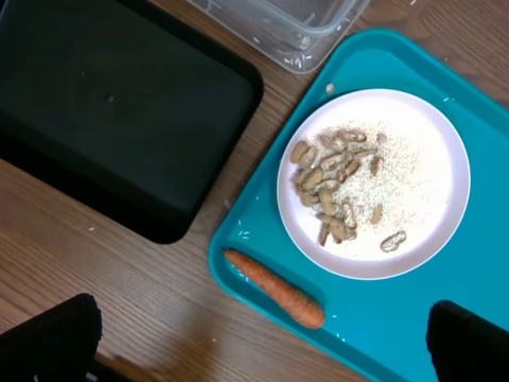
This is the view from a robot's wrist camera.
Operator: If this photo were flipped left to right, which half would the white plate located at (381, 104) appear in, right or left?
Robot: left
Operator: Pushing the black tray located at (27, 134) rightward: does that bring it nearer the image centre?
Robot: yes
